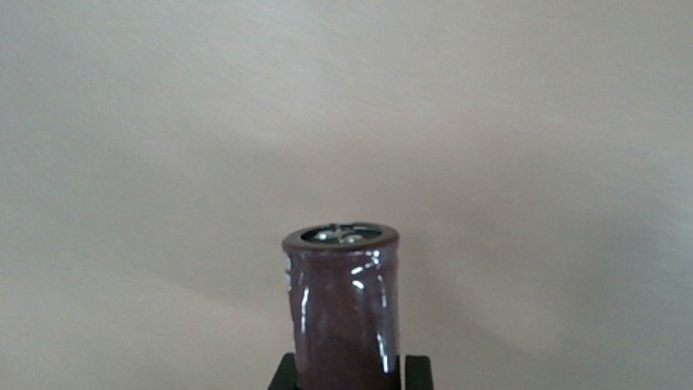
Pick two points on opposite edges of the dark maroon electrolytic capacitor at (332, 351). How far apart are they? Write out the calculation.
Actual span ~ 2.6 cm
Edge pixels: (297, 353), (397, 350)
Span in the image = sqrt((397 - 297)**2 + (353 - 350)**2) = 100 px
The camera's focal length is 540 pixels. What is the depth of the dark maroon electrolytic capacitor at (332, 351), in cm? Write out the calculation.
Distance from the camera = focal length * actual span / span in the image = 540 * 2.6 / 100 = 14.0 cm
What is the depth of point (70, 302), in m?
0.22
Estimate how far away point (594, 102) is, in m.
0.20
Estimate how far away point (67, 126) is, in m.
0.21
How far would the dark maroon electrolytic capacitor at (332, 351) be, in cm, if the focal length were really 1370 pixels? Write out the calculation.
Distance from the camera = focal length * actual span / span in the image = 1370 * 2.6 / 100 = 35.6 cm
